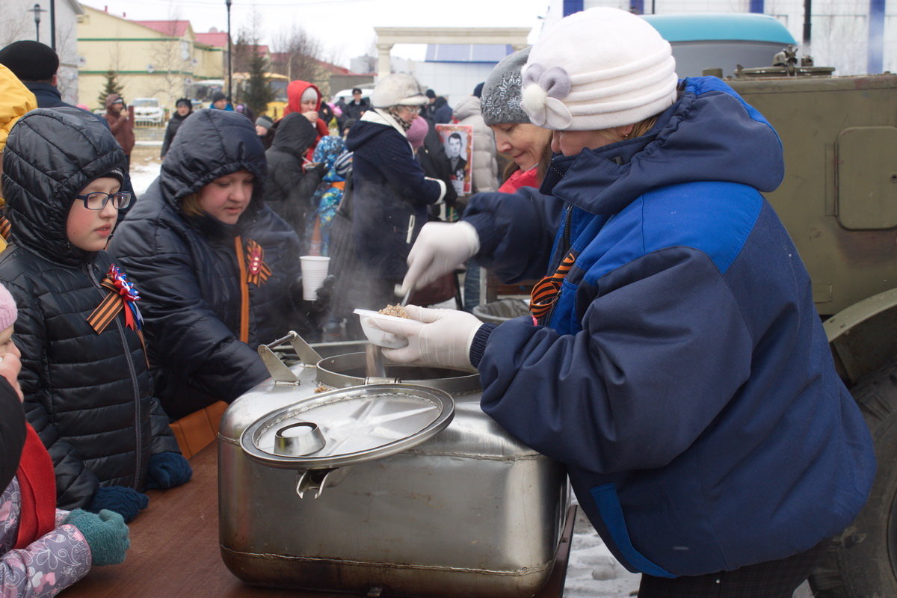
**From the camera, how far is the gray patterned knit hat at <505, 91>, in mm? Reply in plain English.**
The gray patterned knit hat at <505, 91> appears at a camera distance of 2409 millimeters.

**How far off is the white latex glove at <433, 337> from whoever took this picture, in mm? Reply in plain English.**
The distance from the camera to the white latex glove at <433, 337> is 1726 millimeters.

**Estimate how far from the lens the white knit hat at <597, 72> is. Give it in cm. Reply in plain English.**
Relative to the camera, the white knit hat at <597, 72> sits at a depth of 165.7 centimeters.

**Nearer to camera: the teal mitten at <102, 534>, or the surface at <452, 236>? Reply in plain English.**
Of the teal mitten at <102, 534> and the surface at <452, 236>, nearest the camera position is the teal mitten at <102, 534>.

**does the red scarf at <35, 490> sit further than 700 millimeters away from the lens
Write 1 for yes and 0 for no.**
1

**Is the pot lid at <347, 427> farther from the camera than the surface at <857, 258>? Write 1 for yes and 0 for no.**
0

